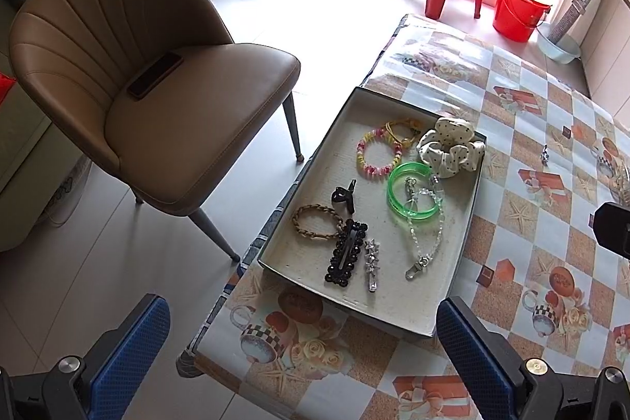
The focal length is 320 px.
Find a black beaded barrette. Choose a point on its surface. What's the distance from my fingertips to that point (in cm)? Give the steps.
Where the fingertips would meet: pixel (300, 288), depth ≈ 13.1 cm
Black beaded barrette: pixel (350, 238), depth ≈ 37.5 cm
Ahead = object depth − fingertip depth = 37.5 − 13.1 = 24.4 cm
Right of the fingertips ≈ 5.9 cm
Down from the fingertips ≈ 0.4 cm
Total distance = √(ahead² + right² + down²) = √(24.4² + 5.9² + 0.4²) = 25.1 cm
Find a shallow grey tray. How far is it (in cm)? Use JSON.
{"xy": [402, 303], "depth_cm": 34.5}
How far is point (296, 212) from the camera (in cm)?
39.8
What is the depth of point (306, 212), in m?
0.402
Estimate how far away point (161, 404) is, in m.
0.784
